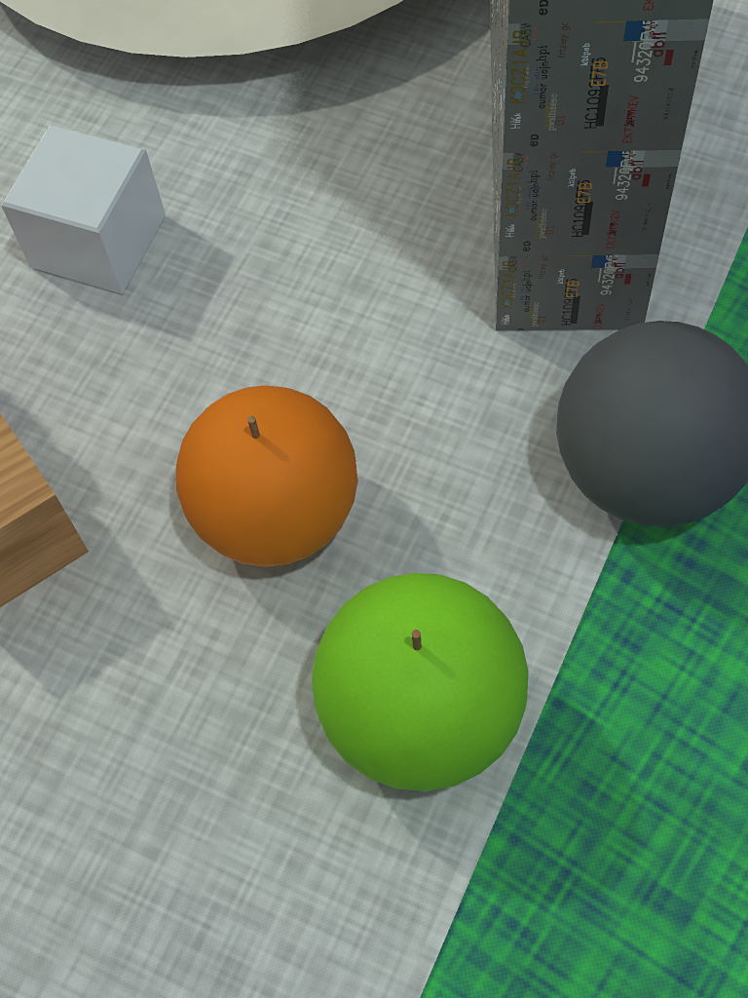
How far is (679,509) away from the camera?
429 millimetres

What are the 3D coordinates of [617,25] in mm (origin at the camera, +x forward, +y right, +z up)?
(372, 66, 128)

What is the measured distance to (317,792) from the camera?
0.434m

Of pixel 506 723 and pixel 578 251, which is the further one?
pixel 578 251

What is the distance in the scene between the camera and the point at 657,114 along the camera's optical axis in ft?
1.319

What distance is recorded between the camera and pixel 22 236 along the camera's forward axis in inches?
20.12

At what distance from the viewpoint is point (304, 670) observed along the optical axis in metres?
0.452

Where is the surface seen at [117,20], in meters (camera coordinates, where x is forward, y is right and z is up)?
(0.565, -0.106, 0.196)

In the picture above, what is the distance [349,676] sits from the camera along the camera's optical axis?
1.289ft

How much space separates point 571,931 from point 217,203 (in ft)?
0.992

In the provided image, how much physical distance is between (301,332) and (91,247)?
3.24 inches

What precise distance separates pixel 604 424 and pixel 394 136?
18.7 centimetres

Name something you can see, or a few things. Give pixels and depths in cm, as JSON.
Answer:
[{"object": "block", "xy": [85, 208], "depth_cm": 49.3}]

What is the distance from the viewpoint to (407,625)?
393 millimetres

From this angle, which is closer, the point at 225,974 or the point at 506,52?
the point at 506,52

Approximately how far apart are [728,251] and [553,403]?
0.094 m

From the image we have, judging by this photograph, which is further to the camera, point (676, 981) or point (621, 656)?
point (621, 656)

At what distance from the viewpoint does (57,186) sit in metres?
0.498
